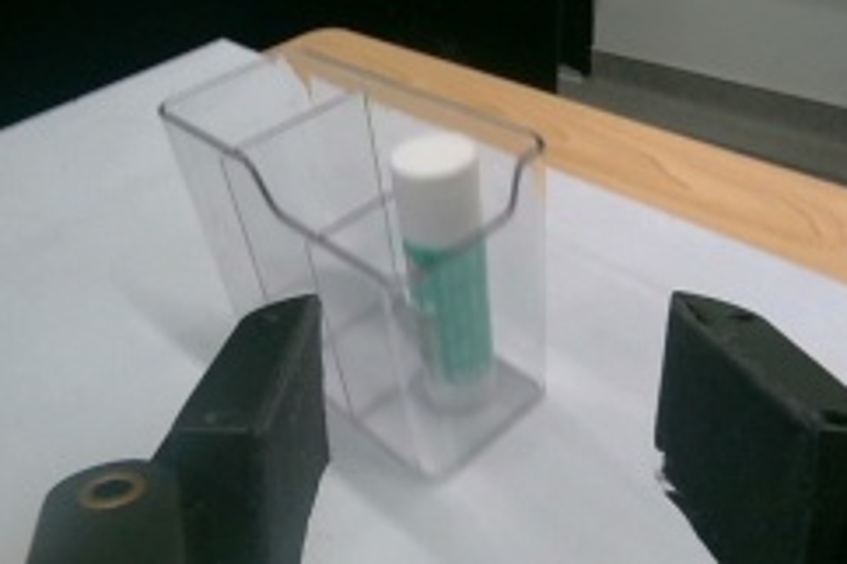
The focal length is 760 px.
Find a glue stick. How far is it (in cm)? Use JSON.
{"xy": [435, 162], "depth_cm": 22.2}
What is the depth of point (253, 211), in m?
0.235
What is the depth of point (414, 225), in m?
0.220
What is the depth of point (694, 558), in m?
0.214
